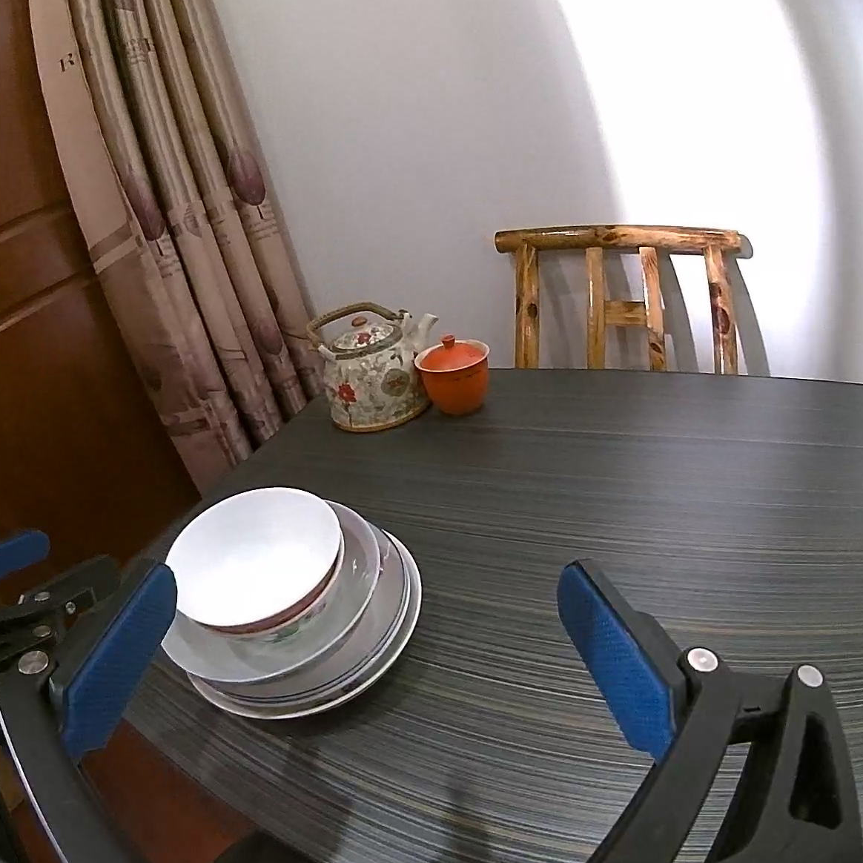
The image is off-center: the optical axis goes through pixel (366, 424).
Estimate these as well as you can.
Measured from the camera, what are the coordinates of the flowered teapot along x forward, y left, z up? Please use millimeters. (534, -7, 61)
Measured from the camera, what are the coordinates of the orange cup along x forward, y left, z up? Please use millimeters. (494, -97, 64)
